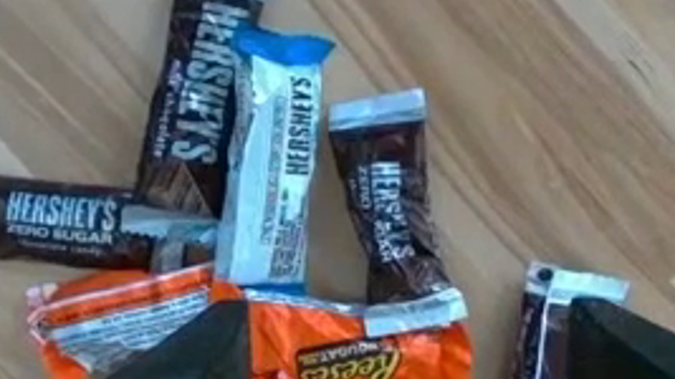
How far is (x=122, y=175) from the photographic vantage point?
27.2cm

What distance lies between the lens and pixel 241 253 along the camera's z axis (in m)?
0.254

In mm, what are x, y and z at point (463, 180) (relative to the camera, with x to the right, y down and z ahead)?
(41, -3, 269)

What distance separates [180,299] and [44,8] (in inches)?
4.18

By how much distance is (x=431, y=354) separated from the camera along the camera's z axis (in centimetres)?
25.9

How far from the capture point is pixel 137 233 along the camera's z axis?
262 millimetres

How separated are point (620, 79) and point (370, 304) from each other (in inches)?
4.28

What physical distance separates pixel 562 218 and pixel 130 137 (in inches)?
5.68

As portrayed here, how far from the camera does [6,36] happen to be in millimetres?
271

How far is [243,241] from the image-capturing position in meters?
0.254

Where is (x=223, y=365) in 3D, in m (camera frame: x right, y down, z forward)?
(-0.012, 0.018, 0.086)

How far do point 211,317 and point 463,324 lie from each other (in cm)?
18.3

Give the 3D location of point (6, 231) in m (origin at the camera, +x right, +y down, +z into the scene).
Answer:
(-0.106, 0.013, 0.264)

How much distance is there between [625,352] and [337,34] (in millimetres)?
194

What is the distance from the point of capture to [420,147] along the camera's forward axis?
0.257 m

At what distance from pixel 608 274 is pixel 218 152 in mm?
132

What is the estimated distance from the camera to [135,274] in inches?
10.32

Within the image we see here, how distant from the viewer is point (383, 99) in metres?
0.259
